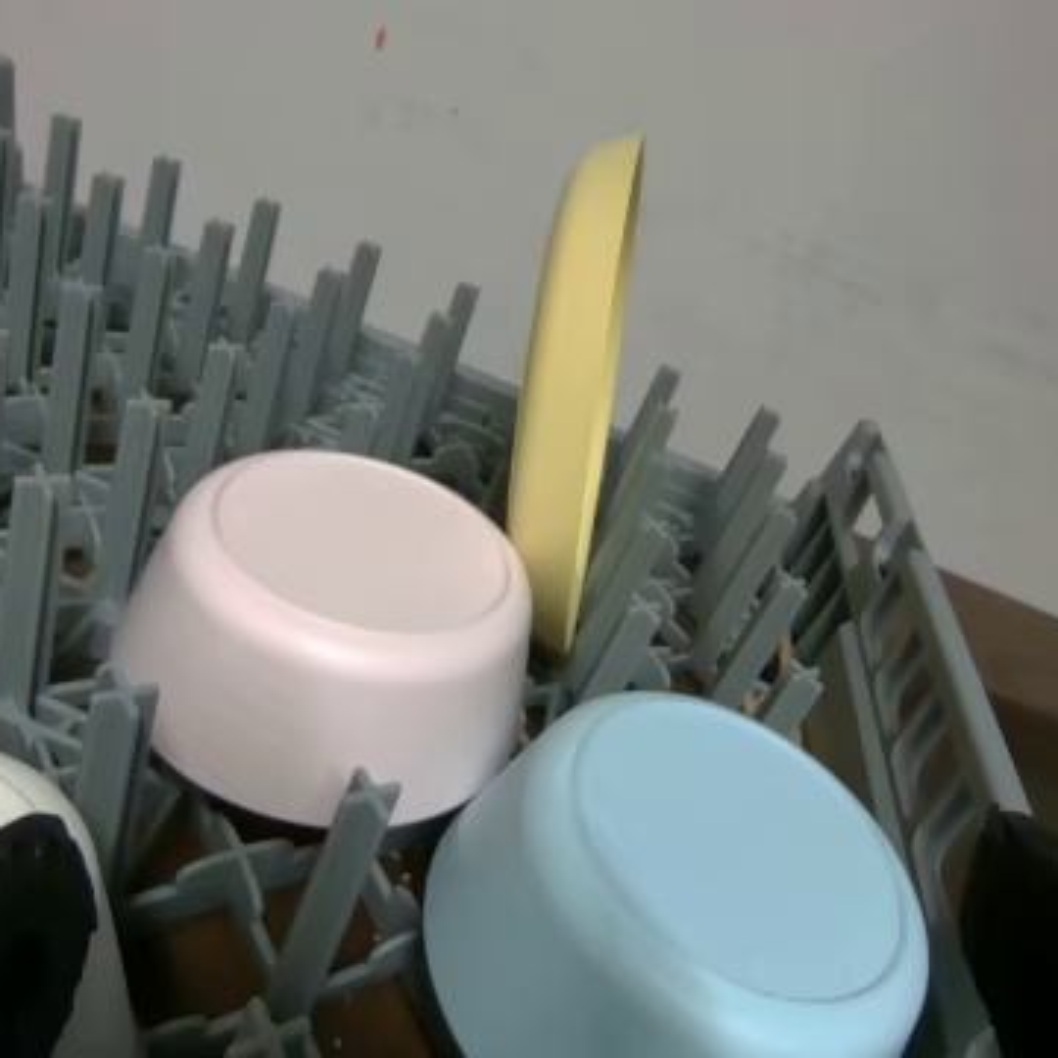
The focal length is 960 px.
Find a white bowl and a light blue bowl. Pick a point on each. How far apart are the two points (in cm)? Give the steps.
White bowl: at (324, 627), depth ≈ 22.4 cm
Light blue bowl: at (671, 897), depth ≈ 19.2 cm
Gap in the image plane ≈ 9.2 cm
Depth gap = 22.4 − 19.2 = 3.2 cm
Distance = √(gap in the image plane² + depth gap²) = √(9.2² + 3.2²) = 9.7 cm
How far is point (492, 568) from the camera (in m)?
0.269
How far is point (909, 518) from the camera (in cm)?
39.5
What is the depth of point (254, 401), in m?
0.395
